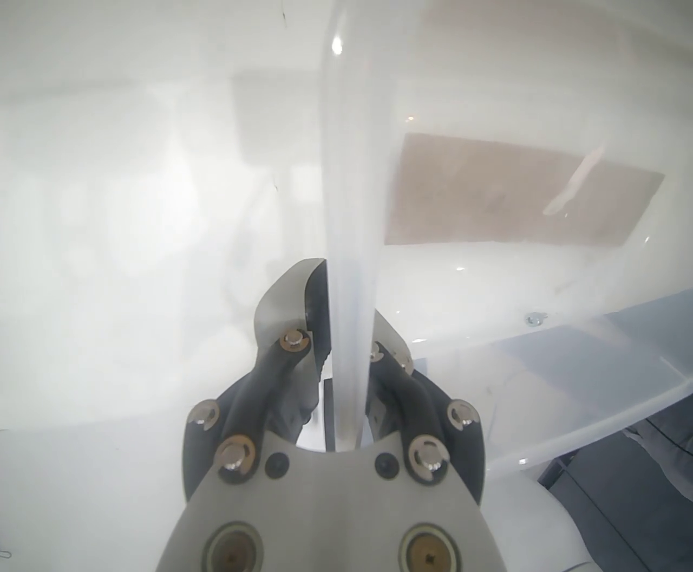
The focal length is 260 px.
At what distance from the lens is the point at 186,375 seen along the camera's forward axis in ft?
0.605

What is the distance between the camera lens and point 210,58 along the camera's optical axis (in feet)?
0.373

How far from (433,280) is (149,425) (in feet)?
0.827

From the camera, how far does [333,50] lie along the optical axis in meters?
0.120

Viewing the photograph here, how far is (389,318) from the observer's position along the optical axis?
0.204 m

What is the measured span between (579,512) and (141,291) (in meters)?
3.709

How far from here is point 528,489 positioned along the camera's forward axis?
0.981 feet

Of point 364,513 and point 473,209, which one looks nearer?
point 364,513

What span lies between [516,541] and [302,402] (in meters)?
0.343

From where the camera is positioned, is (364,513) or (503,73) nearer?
(364,513)

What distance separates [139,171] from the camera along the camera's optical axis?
5.01 inches

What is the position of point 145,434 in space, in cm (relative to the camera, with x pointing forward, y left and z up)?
(20.2, 15.5, -12.1)

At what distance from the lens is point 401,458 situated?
61mm

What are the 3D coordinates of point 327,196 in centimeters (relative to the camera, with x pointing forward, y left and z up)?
(15.3, 0.5, 5.3)

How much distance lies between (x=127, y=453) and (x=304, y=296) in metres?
0.233

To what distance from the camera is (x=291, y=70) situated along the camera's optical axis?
123 mm

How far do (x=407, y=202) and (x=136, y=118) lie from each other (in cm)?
15.3

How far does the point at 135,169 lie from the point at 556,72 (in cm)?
25.5

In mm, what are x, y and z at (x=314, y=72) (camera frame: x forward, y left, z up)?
(125, 11, 106)

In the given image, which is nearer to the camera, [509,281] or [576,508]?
[509,281]

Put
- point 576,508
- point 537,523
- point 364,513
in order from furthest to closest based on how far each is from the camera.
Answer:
point 576,508
point 537,523
point 364,513

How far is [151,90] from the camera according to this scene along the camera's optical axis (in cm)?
11.4

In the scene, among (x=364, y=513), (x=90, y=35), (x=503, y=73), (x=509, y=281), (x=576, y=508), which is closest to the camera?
(x=364, y=513)
